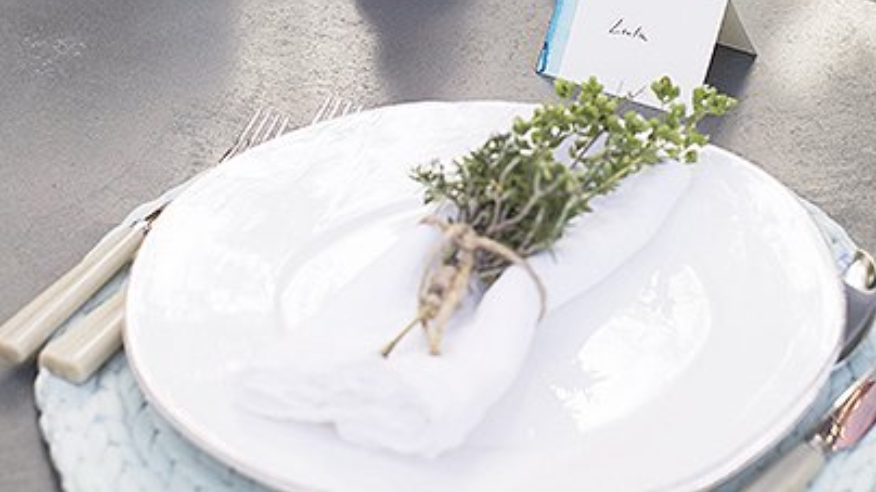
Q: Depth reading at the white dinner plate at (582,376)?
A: approximately 1169 mm
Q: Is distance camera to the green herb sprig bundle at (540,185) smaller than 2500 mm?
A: yes
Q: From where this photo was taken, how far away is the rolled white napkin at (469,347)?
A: approximately 1144 mm
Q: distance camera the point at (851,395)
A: approximately 1185 mm
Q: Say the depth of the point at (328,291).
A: approximately 1208 mm
